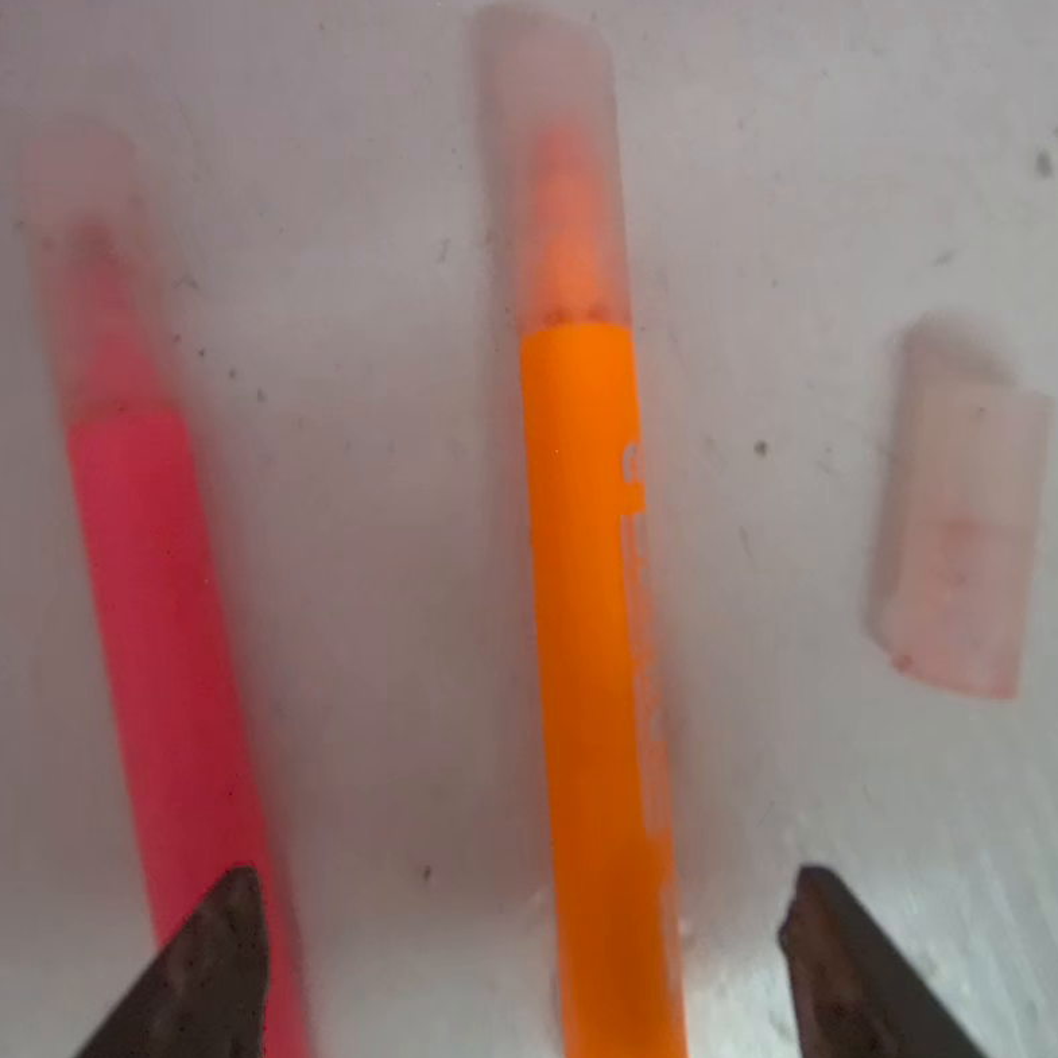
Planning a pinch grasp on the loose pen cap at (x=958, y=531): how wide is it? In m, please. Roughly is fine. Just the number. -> 0.02
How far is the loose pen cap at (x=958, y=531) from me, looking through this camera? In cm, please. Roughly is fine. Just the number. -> 12
